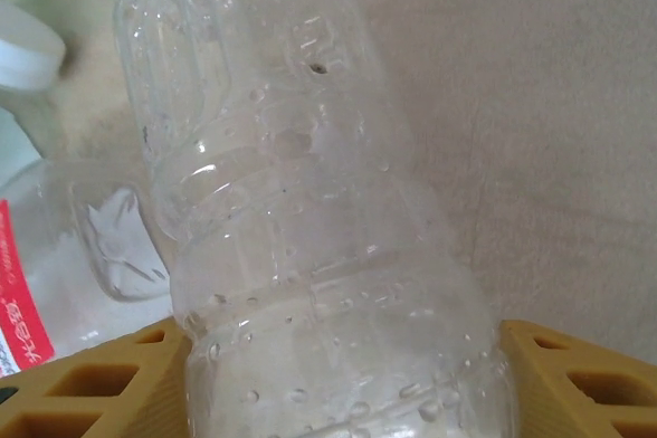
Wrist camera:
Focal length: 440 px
**Which direction, left or right, must x grow across the image so that the red fruit label seen at (x=26, y=345) gets a larger x than the labelled bottle seen at (x=343, y=336)?
1. right 2. left**
2.

**If the red fruit label seen at (x=26, y=345) got shoved toward the labelled bottle seen at (x=343, y=336), would it move to the right from the camera's view?
1. yes 2. no**
1.

